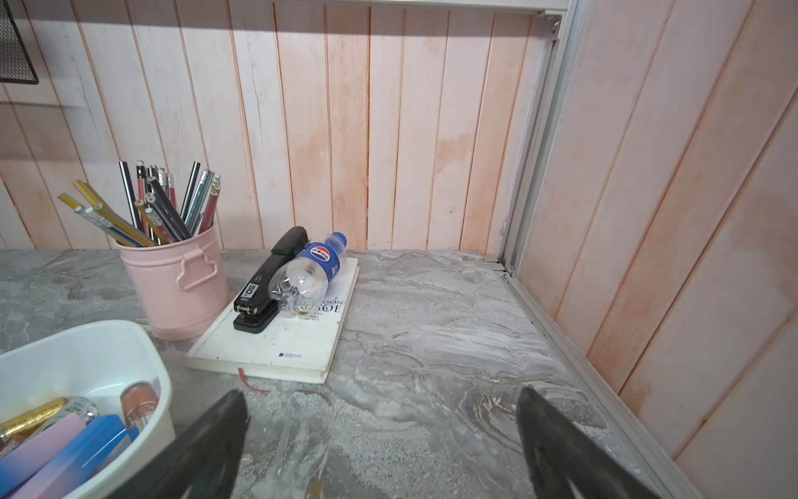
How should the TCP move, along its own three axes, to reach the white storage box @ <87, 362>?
left 27.7 centimeters, down 11.9 centimeters and forward 12.2 centimeters
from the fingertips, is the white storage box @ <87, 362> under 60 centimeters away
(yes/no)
yes
